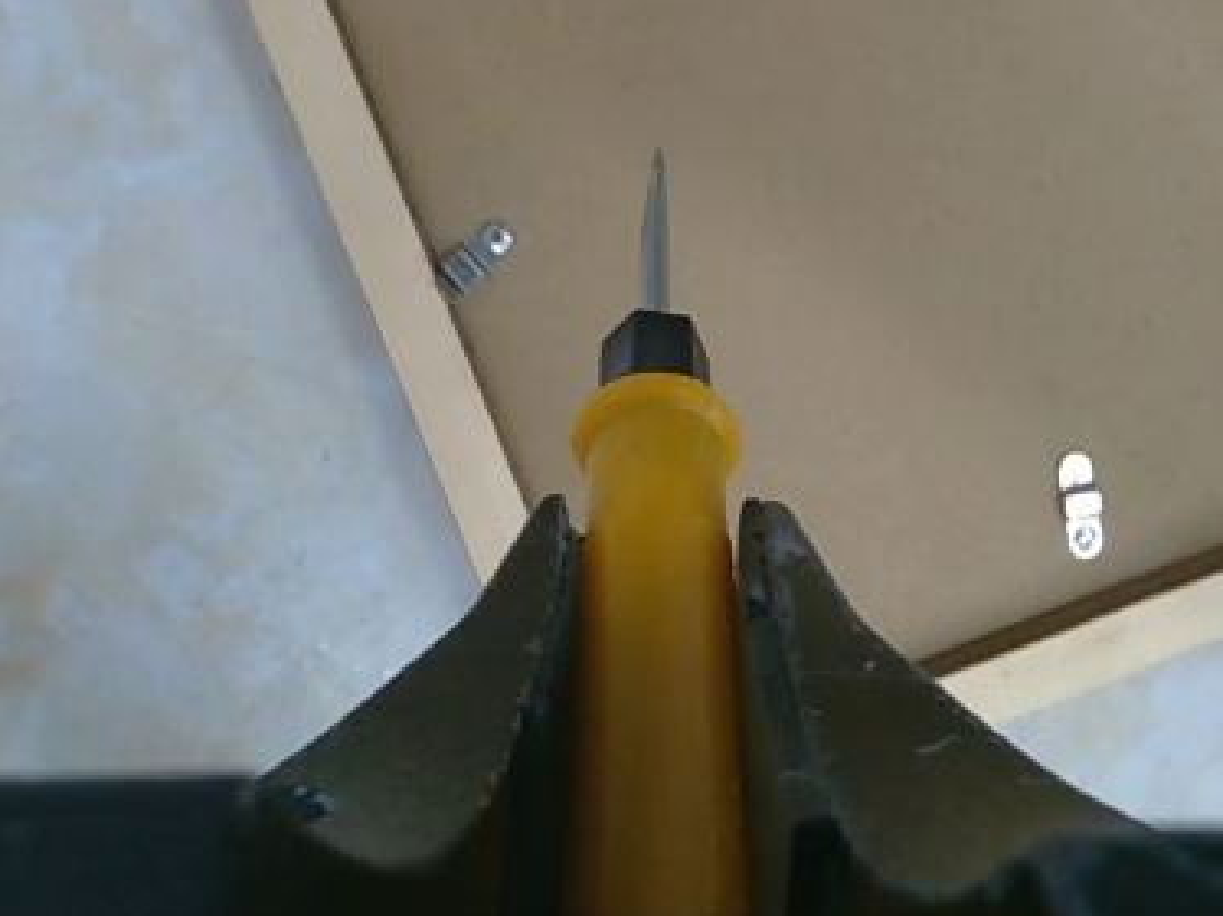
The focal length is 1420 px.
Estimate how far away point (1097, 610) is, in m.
0.317
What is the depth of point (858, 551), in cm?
31.3
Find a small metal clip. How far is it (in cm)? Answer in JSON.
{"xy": [469, 260], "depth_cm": 30.2}
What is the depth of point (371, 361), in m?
0.304
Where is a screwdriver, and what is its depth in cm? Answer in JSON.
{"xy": [662, 914], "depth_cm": 9.9}
